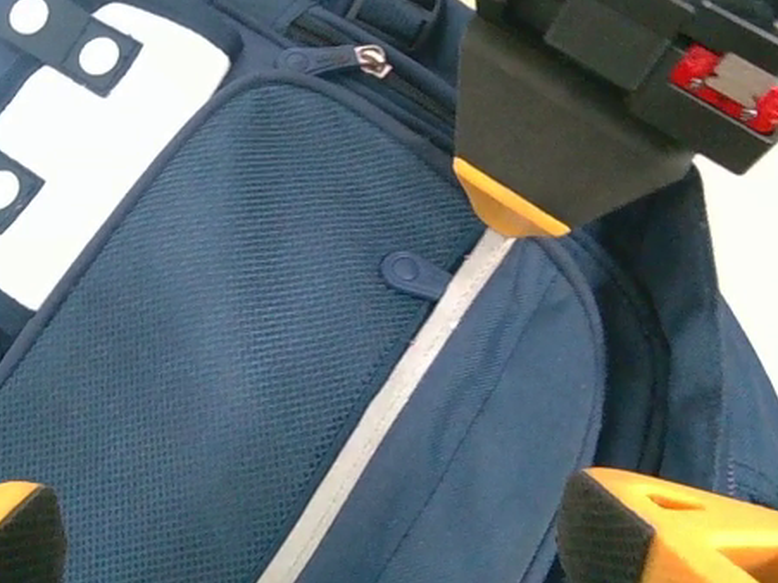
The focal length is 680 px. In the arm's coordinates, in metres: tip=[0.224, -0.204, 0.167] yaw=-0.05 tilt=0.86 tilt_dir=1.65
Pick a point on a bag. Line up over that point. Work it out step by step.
Bag: at (104, 114)
Going straight down, the gripper lands at: (354, 520)
Gap right in the image ≈ -0.085 m
Gap up in the image ≈ 0.135 m
Image right, in the arm's axes = (cos(yaw), sin(yaw)) = (cos(-0.05), sin(-0.05)) = (0.999, -0.050)
Image up, in the arm's axes = (-sin(yaw), cos(yaw)) = (0.050, 0.999)
Move = gap right · image right + gap up · image up = -0.085 · (0.999, -0.050) + 0.135 · (0.050, 0.999) = (-0.078, 0.139) m
Goal = tip + move = (0.224, -0.204) + (-0.078, 0.139) = (0.146, -0.065) m
Length of the move = √((-0.078)² + 0.139²) = 0.159 m
Lined up before moving (within 0.02 m)? 0.159 ≥ 0.02, so no
